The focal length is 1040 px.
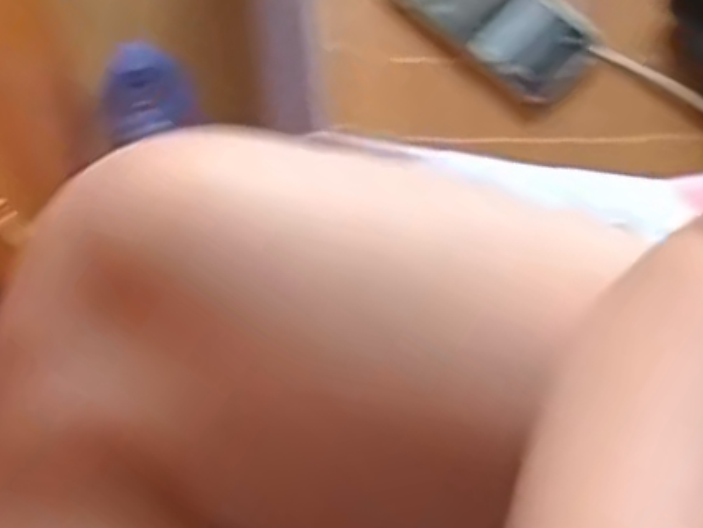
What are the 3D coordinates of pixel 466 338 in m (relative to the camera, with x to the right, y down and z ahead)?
(0.042, 0.027, 0.387)

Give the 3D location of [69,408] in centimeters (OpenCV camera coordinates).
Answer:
(-9.7, 5.0, 35.7)

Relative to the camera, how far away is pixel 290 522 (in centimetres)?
37.7

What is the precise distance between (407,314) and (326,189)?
6.0cm

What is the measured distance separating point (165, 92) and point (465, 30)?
330 mm

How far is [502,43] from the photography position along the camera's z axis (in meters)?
0.71

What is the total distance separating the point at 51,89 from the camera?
0.77 m

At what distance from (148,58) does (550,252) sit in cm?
58.5

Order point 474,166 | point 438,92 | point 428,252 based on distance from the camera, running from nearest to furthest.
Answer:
point 428,252, point 474,166, point 438,92

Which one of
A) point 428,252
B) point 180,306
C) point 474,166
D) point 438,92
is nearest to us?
point 180,306

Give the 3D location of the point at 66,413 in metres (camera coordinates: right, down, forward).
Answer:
(-0.098, 0.051, 0.358)

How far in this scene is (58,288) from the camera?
1.204 ft

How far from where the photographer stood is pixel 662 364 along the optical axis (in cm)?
29.5

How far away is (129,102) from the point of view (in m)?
0.92

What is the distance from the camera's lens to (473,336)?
389 mm

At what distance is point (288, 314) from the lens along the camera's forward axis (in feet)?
1.20

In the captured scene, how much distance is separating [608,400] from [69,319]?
184 millimetres

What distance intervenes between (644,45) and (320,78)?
8.90 inches

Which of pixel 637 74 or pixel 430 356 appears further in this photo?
pixel 637 74

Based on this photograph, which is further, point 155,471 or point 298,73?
point 298,73

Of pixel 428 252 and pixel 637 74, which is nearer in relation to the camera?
pixel 428 252

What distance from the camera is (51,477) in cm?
35.9

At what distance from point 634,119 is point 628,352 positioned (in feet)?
1.42
